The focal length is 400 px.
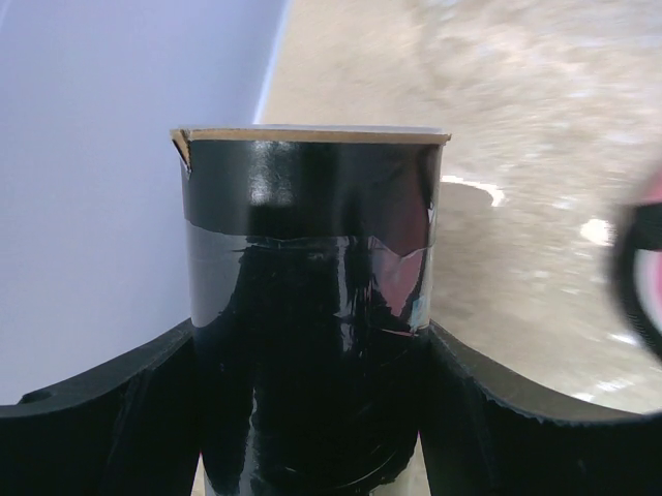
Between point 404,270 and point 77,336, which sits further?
point 77,336

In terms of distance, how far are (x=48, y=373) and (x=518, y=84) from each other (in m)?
0.28

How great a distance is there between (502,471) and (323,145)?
0.06 meters

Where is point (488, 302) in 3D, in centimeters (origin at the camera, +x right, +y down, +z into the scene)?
(7.4, 2.5, 19.7)

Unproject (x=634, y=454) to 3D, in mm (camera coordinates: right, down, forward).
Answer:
(30, 21, 41)

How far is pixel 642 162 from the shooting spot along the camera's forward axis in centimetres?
16.8

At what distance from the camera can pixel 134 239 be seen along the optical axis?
225 mm

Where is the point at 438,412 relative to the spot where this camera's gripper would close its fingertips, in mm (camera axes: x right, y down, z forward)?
(34, 17, -46)

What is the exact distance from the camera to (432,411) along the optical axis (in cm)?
10.7

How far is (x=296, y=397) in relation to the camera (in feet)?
0.28

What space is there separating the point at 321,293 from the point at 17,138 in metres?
0.16

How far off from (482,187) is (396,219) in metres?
0.13

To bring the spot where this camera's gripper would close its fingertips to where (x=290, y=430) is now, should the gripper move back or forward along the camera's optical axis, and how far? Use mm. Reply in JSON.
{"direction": "back", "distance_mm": 60}

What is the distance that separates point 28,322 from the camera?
19.1 cm

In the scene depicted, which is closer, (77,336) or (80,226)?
(80,226)

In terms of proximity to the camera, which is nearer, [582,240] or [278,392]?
[278,392]

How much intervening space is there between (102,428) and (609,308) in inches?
7.61

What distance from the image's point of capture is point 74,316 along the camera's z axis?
21.1 centimetres

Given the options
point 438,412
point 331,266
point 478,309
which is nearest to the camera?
point 331,266

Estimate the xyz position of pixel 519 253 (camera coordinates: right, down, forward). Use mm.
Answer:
(86, 1, 190)

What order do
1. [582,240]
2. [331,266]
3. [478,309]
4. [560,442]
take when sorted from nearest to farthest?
[560,442]
[331,266]
[582,240]
[478,309]

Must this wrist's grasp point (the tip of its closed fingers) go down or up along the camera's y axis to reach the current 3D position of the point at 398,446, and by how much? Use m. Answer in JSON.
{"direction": "down", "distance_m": 0.025}

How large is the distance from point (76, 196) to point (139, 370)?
0.14 metres

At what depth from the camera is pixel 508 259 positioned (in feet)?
0.63

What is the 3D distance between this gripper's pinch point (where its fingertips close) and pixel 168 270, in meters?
0.14

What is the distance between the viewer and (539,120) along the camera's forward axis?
18.3 cm

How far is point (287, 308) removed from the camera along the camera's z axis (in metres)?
0.08
